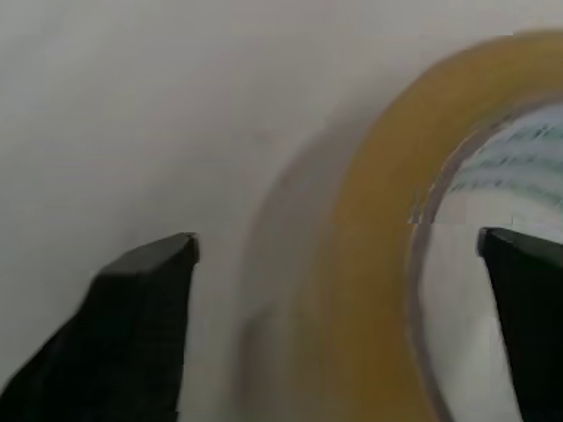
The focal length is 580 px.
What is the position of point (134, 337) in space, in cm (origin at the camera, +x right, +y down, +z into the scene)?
(-1.7, 1.5, 7.1)

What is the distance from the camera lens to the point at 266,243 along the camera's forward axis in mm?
133

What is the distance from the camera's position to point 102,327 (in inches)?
2.76

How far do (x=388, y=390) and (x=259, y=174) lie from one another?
6.7cm

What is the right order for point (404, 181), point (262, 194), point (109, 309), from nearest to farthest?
1. point (109, 309)
2. point (404, 181)
3. point (262, 194)

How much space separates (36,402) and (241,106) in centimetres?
9.3

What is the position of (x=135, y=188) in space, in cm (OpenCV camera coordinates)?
(-3.3, -0.5, 13.5)

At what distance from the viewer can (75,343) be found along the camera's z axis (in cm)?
6.9

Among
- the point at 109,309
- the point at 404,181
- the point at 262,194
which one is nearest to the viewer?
the point at 109,309

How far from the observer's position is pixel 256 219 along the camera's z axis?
0.135 m

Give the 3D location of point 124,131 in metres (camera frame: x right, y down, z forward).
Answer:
(-0.037, -0.019, 0.140)

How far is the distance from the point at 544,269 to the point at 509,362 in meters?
0.020

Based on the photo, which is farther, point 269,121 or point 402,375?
point 269,121

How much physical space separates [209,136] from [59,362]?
0.269 feet

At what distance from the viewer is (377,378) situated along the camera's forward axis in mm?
86

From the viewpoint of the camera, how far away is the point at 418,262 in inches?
3.69

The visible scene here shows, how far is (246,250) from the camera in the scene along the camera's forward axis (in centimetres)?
13.1

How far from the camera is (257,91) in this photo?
14.6 cm

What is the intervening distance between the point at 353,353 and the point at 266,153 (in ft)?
0.214

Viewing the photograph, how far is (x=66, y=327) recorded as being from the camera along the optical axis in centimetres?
7.1
